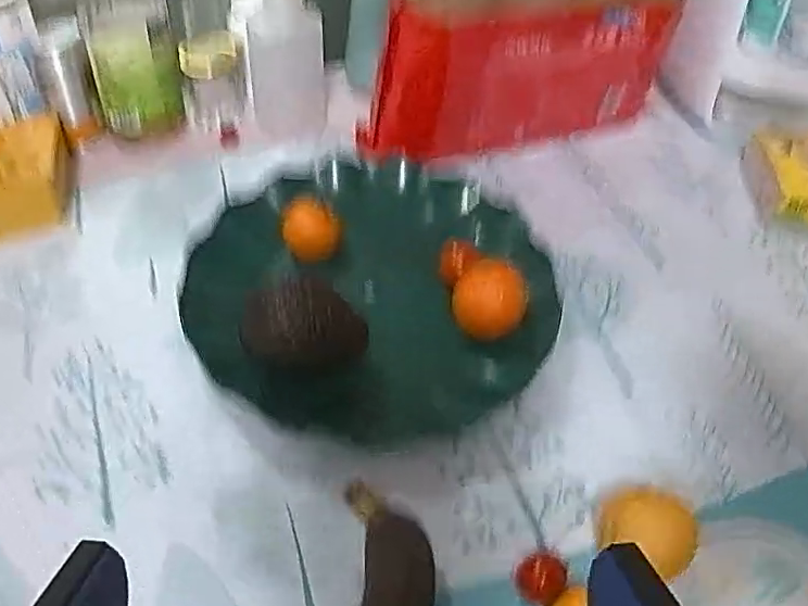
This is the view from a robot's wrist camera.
Between the dark green scalloped plate seen at [387, 400] and the yellow-orange citrus seen at [647, 527], the nearer to the camera turns out to be the yellow-orange citrus.
The dark green scalloped plate seen at [387, 400] is roughly 23.7 cm across.
The vector from the dark avocado seen at [302, 320] to the table seen at [50, 389] has a length of 17.0 cm.
Looking through the camera, the table seen at [50, 389] is about 39.0 cm away.
